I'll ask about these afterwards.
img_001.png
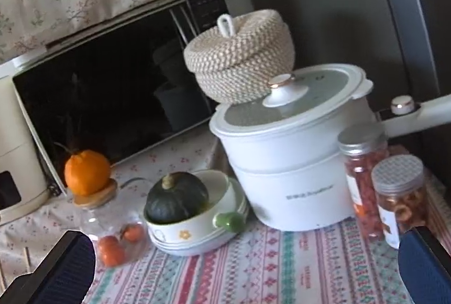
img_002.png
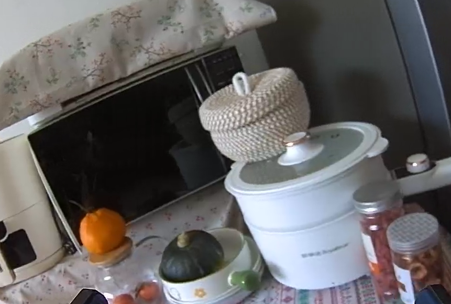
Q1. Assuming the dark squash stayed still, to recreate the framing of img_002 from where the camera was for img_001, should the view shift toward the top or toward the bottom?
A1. toward the top

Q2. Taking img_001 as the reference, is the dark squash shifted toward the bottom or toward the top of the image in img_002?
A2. toward the bottom

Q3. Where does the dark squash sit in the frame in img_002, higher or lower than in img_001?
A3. lower

